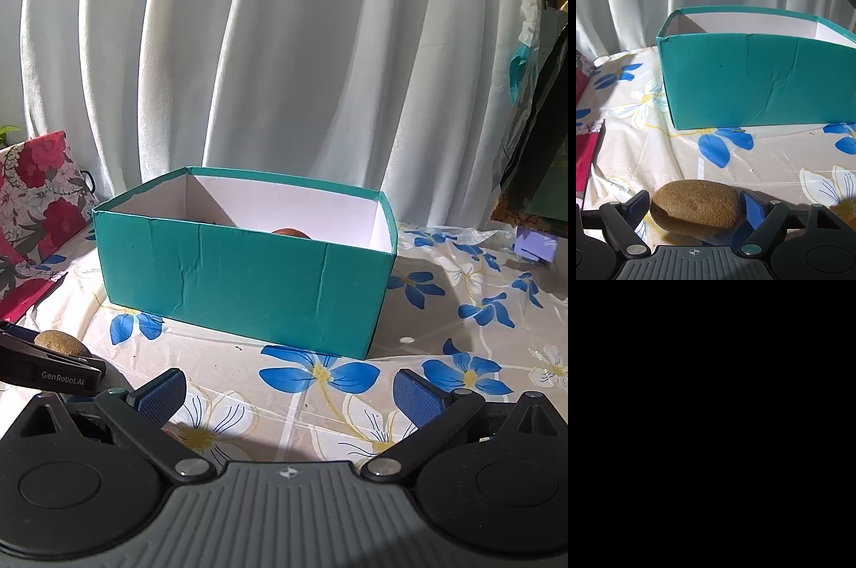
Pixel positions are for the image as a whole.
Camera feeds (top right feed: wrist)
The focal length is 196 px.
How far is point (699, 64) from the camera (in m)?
0.165
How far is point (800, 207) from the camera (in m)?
0.149
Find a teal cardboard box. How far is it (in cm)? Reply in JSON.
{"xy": [766, 78], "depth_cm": 17.2}
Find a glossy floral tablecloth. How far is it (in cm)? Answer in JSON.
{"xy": [771, 156], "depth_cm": 19.0}
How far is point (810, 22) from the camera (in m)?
0.278
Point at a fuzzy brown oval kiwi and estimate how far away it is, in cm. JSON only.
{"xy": [696, 209], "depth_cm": 11.8}
